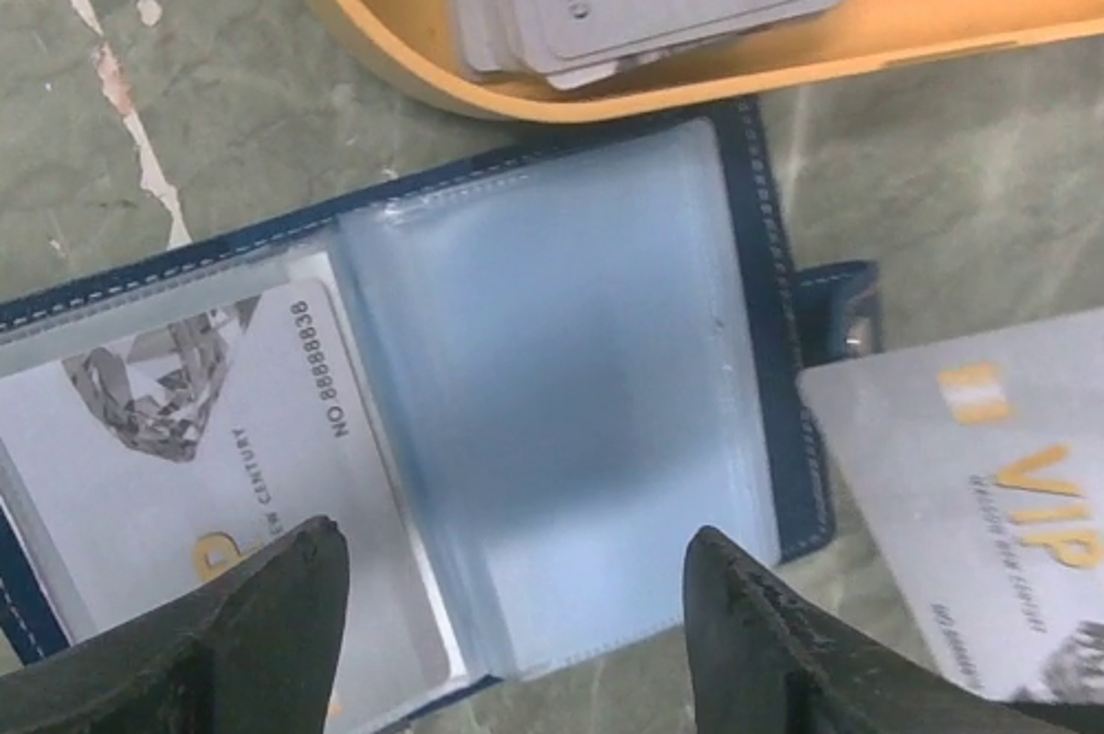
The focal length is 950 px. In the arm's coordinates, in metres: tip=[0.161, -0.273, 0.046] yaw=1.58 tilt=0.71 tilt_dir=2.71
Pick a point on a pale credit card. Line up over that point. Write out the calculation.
Pale credit card: pixel (1010, 436)
Going straight down, the gripper lands at: (466, 488)
Error right in the picture: about 0.077 m
Error up in the picture: about 0.016 m
Picture right, in the arm's axes = (cos(yaw), sin(yaw)) = (cos(1.58), sin(1.58)) = (-0.009, 1.000)
Picture up, in the arm's axes = (-sin(yaw), cos(yaw)) = (-1.000, -0.009)
Move = error right * picture right + error up * picture up = 0.077 * (-0.009, 1.000) + 0.016 * (-1.000, -0.009) = (-0.017, 0.077) m
New position = tip + move = (0.161, -0.273) + (-0.017, 0.077) = (0.144, -0.196) m
Length of the move = sqrt((-0.017)^2 + 0.077^2) = 0.079 m
Lined up before moving (within 0.02 m)? 0.079 >= 0.02, so no
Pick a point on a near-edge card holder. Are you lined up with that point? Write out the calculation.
Near-edge card holder: pixel (557, 302)
Going straight down, the gripper lands at: (466, 488)
Error right in the picture: about 0.016 m
Error up in the picture: about 0.035 m
Picture right, in the arm's axes = (cos(yaw), sin(yaw)) = (cos(1.58), sin(1.58)) = (-0.009, 1.000)
Picture up, in the arm's axes = (-sin(yaw), cos(yaw)) = (-1.000, -0.009)
Move = error right * picture right + error up * picture up = 0.016 * (-0.009, 1.000) + 0.035 * (-1.000, -0.009) = (-0.035, 0.016) m
New position = tip + move = (0.161, -0.273) + (-0.035, 0.016) = (0.126, -0.257) m
Length of the move = sqrt((-0.035)^2 + 0.016^2) = 0.038 m
Lined up (within 0.02 m)? 0.038 >= 0.02, so no
